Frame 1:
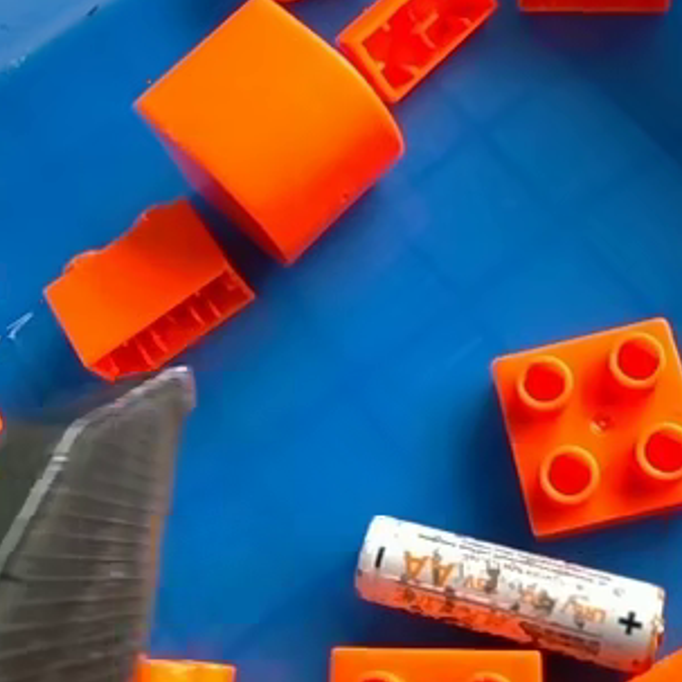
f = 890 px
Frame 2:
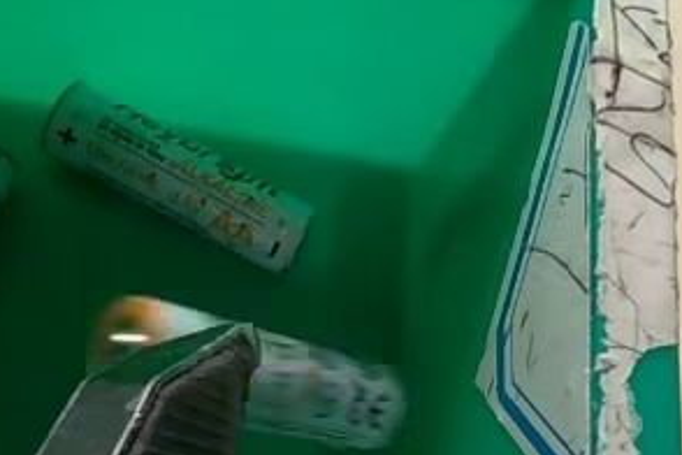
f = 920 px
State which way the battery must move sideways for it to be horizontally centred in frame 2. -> right
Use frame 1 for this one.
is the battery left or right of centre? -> right
